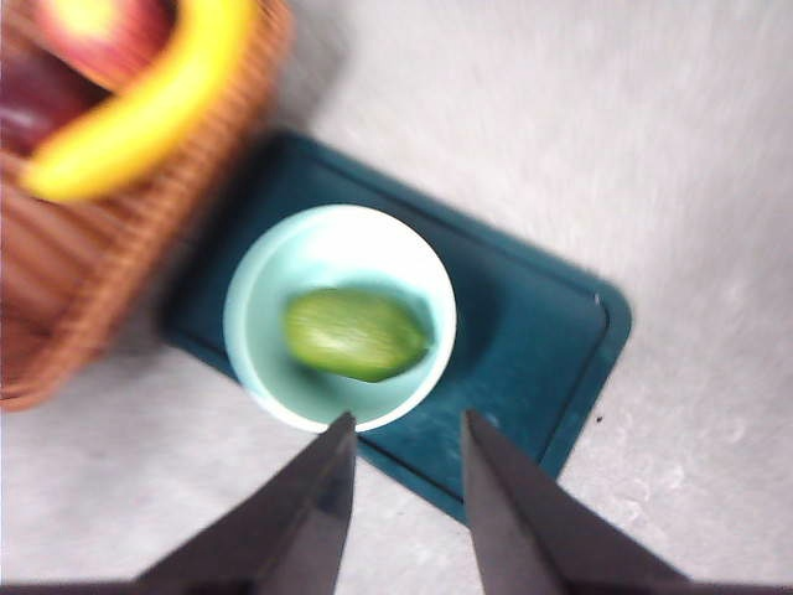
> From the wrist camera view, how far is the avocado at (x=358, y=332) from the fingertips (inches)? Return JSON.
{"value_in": 6.7}
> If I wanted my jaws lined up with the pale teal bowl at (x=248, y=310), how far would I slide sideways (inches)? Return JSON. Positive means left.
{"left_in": 3.4}
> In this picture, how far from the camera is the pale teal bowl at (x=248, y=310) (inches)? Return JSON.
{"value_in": 12.0}
